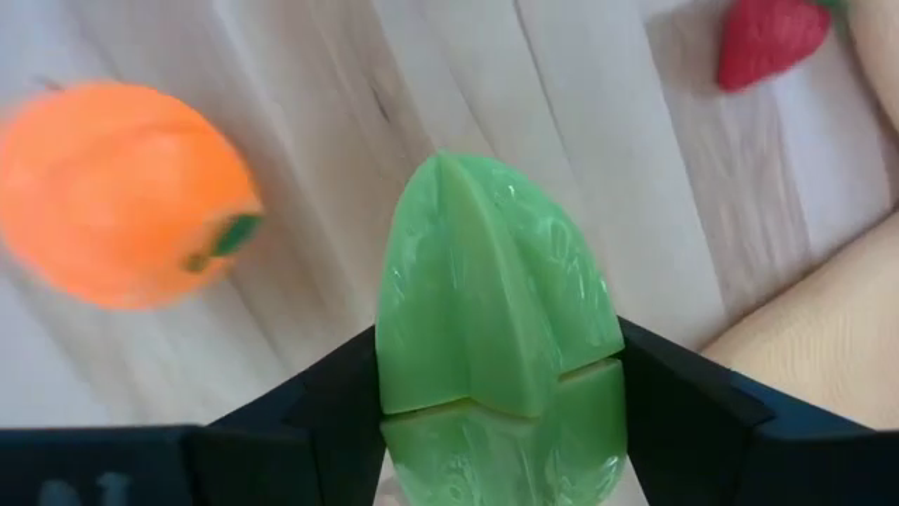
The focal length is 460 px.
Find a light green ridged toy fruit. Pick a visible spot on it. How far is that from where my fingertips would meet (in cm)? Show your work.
Where the fingertips would meet: at (496, 337), depth ~ 11.0 cm
Light green ridged toy fruit: at (490, 323), depth ~ 8.2 cm
Forward = object depth - fingertip depth = 8.2 - 11.0 = -2.8 cm
Right of the fingertips ~ -0.3 cm
Down from the fingertips ~ -0.7 cm
Distance = sqrt(forward**2 + right**2 + down**2) = sqrt((-2.8)**2 + (-0.3)**2 + (-0.7)**2) = 2.9 cm
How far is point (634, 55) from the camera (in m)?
0.162
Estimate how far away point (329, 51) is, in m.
0.141
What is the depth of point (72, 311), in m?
0.137
